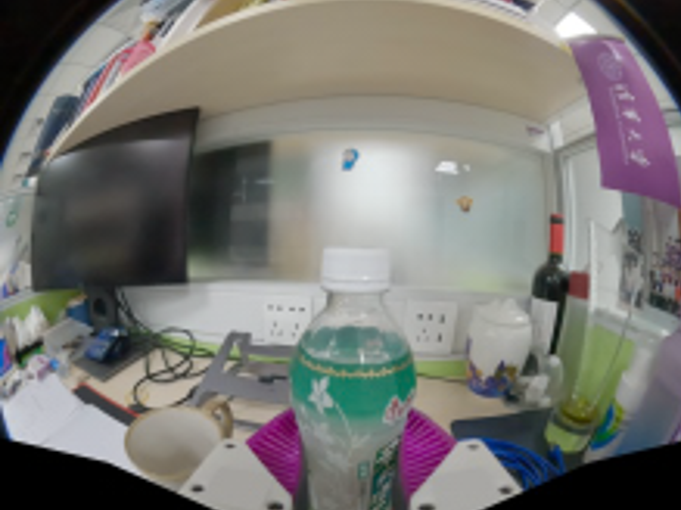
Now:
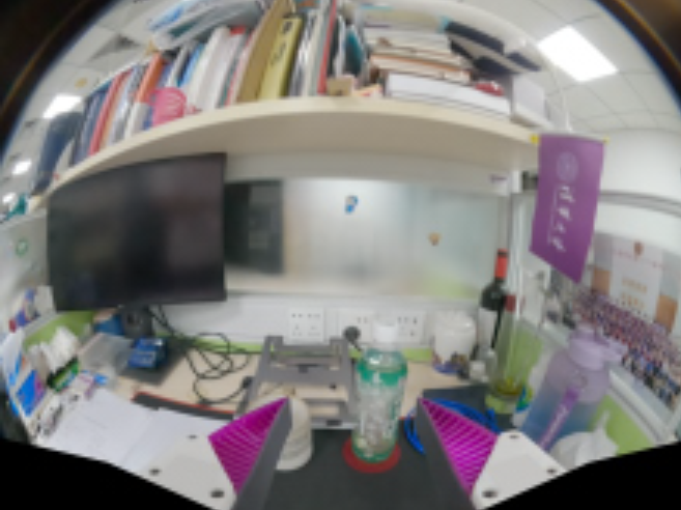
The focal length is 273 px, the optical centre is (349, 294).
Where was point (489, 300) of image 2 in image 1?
[545, 285]
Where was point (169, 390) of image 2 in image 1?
[110, 387]
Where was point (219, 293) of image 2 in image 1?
[180, 276]
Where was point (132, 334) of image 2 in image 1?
[96, 323]
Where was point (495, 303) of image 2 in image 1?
[554, 289]
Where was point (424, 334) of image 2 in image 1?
[456, 338]
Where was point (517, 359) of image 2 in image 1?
[595, 365]
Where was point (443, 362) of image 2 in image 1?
[483, 378]
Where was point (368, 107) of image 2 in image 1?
out of view
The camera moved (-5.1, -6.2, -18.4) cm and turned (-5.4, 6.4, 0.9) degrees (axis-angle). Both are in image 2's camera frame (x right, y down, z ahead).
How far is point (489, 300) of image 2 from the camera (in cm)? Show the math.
Match in image 1: (545, 285)
Lens distortion: too large to triangulate
Depth by eye ≈ 54.1 cm
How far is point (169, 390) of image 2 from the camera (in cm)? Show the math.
Match in image 1: (110, 387)
Lens distortion: too large to triangulate
Depth by eye ≈ 45.0 cm
